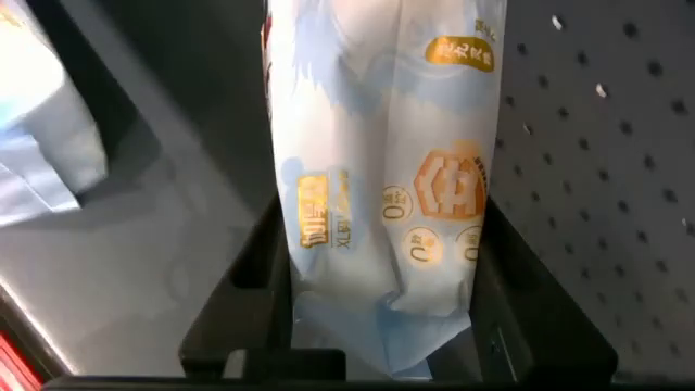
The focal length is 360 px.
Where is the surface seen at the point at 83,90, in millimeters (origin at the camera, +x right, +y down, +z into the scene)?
(-165, -67, 223)

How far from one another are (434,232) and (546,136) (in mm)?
202

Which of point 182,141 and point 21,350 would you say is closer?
point 21,350

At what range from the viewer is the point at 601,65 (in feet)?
0.688

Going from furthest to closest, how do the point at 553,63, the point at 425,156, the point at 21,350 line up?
1. the point at 553,63
2. the point at 21,350
3. the point at 425,156

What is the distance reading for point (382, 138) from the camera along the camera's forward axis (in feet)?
0.294

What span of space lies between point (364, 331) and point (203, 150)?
19.2 cm

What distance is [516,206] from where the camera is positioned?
0.289 metres

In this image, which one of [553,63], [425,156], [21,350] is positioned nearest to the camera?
[425,156]

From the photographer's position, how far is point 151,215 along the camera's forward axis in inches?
8.63

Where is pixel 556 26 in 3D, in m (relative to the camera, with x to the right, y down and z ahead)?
(0.132, -0.105, 0.215)

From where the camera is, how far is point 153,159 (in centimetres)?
23.1

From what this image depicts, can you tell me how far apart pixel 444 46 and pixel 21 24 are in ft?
0.481

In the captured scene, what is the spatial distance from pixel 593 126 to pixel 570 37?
5.8 centimetres

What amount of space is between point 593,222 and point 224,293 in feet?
0.880

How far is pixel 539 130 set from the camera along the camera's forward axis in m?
0.249

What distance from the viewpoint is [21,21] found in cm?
12.6

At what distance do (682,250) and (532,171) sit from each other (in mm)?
101

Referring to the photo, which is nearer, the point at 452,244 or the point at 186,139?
the point at 452,244

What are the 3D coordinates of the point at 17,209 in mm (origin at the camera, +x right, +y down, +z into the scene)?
(-164, 6, 178)

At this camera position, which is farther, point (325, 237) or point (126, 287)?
point (126, 287)

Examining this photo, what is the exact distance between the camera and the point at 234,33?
28.2 centimetres

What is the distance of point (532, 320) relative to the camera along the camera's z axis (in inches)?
2.88
